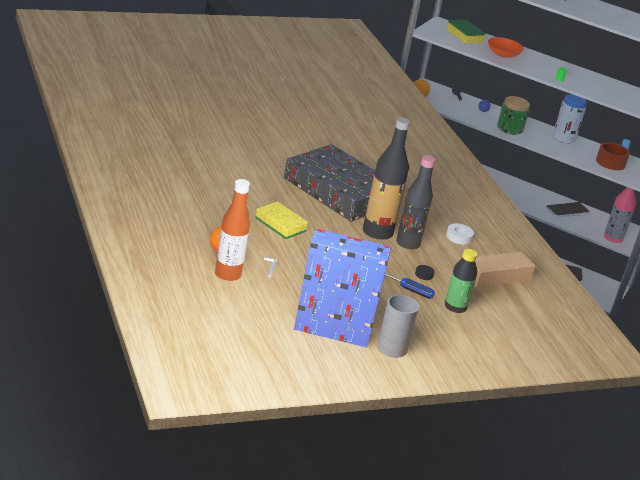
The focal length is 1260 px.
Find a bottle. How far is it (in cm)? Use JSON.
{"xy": [234, 235], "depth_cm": 269.6}
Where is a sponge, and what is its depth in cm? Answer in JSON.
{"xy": [281, 220], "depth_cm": 295.7}
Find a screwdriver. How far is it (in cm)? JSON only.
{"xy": [415, 287], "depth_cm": 283.0}
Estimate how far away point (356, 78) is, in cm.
377.7
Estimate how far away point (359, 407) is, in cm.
249.5
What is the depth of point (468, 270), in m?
2.750
